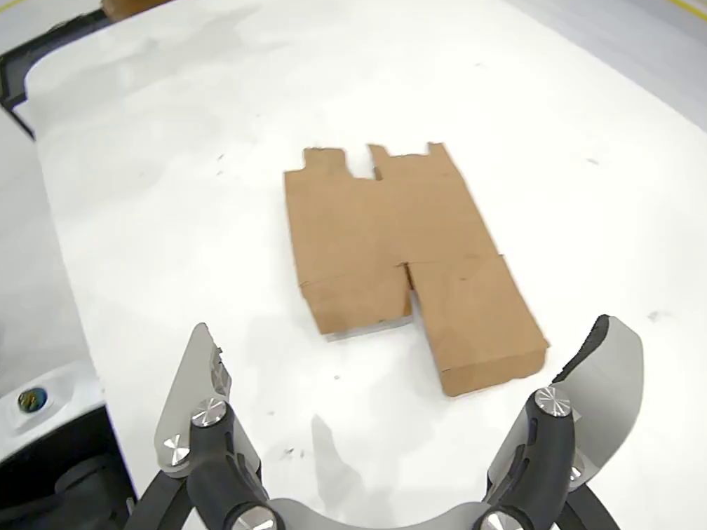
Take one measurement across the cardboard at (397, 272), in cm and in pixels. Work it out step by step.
True size ≈ 15.4 cm
Edge pixels: (313, 316), (485, 227)
Size in pixels = √((485 - 313)² + (316 - 227)²) = 194 px
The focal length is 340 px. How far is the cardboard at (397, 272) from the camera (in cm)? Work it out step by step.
Distance from the camera = focal length · true size / size in pixels = 340 · 15.4 / 194 = 27.0 cm
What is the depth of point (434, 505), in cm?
20.7
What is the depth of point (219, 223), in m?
0.298
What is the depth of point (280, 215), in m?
0.303
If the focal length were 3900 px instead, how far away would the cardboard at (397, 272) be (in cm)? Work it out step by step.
Distance from the camera = focal length · true size / size in pixels = 3900 · 15.4 / 194 = 309.6 cm
